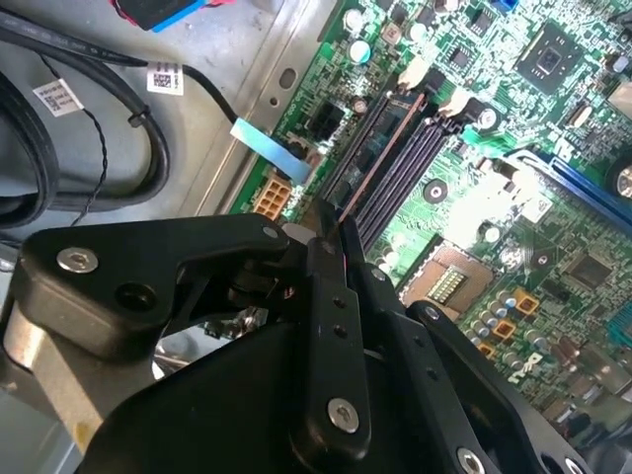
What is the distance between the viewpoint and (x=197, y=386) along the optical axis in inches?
2.53

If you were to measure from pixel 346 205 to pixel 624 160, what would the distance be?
136 mm

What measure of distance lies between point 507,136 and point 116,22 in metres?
0.176

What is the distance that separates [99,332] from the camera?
0.063 m

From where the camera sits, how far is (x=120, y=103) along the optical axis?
0.566 feet

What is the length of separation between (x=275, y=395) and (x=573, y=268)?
0.202 meters

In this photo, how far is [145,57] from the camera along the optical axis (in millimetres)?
165

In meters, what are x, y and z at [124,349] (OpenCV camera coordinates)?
(-0.032, 0.019, 0.065)

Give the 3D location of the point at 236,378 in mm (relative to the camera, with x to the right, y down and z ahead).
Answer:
(-14, 25, 69)

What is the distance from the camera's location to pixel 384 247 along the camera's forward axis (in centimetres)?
19.6

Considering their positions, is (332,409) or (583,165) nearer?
(332,409)

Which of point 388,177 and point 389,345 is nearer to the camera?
point 389,345

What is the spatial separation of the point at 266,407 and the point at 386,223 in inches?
5.16

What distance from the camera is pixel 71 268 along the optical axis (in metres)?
0.066

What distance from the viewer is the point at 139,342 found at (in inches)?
2.61

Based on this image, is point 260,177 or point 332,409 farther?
point 260,177

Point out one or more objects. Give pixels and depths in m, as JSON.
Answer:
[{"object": "ram", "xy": [380, 157], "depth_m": 0.172}, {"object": "motherboard", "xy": [552, 197], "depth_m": 0.193}, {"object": "white slot latches", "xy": [456, 101], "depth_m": 0.153}]

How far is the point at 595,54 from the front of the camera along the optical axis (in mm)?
167
